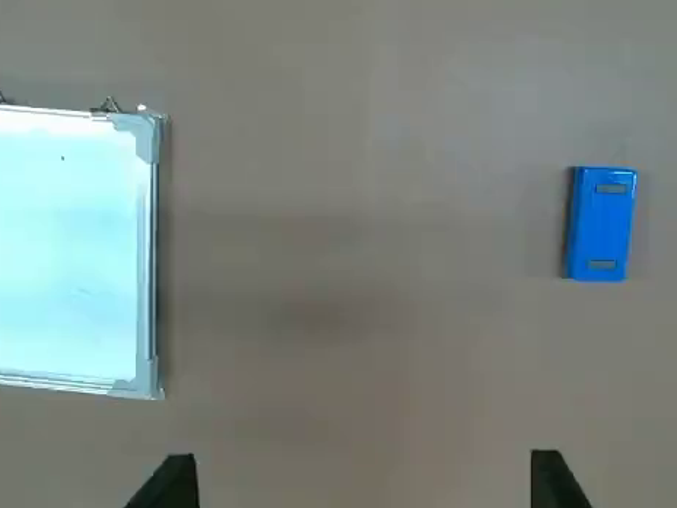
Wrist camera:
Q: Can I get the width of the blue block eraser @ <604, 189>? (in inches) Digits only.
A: 2.2
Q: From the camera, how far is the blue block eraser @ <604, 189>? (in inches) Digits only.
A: 20.6
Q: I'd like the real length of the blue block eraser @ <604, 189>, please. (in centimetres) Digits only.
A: 10.7
